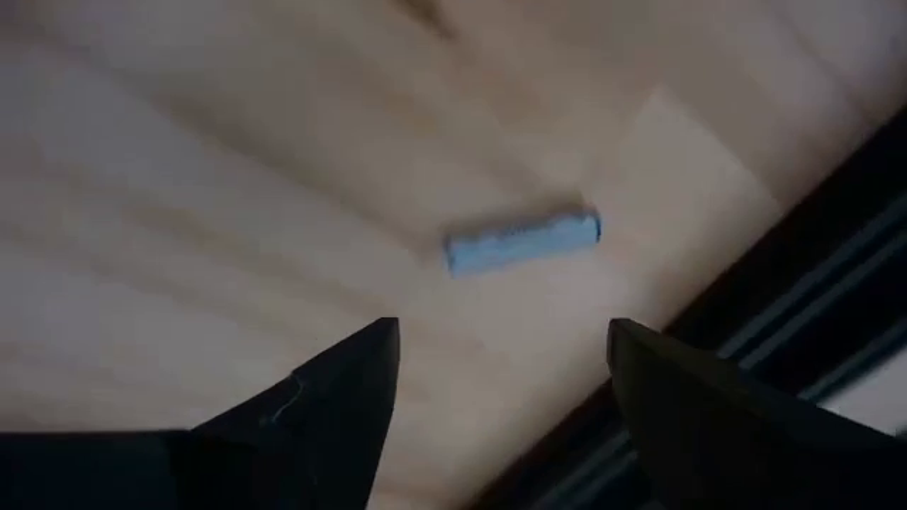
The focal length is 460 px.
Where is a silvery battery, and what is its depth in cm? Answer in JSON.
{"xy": [523, 242], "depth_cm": 13.5}
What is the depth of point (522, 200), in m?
0.13
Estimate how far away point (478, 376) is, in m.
0.16
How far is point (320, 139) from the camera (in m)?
0.11
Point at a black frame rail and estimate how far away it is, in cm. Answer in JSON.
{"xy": [794, 353], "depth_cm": 16.2}
